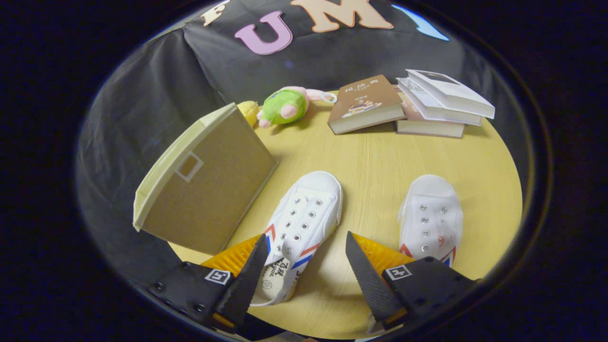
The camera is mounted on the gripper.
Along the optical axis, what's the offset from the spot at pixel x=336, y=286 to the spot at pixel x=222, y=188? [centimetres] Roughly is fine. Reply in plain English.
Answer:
Around 8 cm deeper.
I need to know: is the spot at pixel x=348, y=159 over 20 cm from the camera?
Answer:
Yes
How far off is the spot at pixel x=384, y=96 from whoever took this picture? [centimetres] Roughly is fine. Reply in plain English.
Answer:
I'd say 27 cm.
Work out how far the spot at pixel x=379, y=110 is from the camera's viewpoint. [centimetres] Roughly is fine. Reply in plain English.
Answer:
25 cm from the camera.
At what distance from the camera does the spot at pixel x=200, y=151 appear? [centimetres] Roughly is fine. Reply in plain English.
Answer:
Depth: 18 cm.
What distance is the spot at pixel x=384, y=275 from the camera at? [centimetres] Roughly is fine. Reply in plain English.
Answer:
Approximately 7 cm.
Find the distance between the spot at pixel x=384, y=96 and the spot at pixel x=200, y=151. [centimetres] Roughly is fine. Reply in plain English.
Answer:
Straight line: 37 cm.
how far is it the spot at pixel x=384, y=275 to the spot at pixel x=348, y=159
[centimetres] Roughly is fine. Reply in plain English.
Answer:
It comes to 24 cm.
